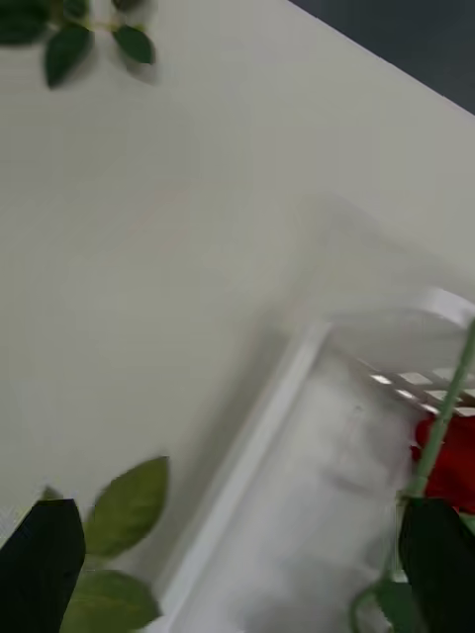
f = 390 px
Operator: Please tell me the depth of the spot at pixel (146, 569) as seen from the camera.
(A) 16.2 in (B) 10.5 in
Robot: (B) 10.5 in
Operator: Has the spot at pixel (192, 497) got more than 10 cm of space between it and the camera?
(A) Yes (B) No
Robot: (A) Yes
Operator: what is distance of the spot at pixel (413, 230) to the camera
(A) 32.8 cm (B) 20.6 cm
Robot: (A) 32.8 cm
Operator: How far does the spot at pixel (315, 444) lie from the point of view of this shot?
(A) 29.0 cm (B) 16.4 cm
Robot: (A) 29.0 cm
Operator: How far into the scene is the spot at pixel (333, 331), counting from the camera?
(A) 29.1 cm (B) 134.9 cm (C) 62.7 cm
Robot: (A) 29.1 cm
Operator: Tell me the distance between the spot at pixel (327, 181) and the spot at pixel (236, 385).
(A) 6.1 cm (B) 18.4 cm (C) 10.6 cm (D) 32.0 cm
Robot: (B) 18.4 cm
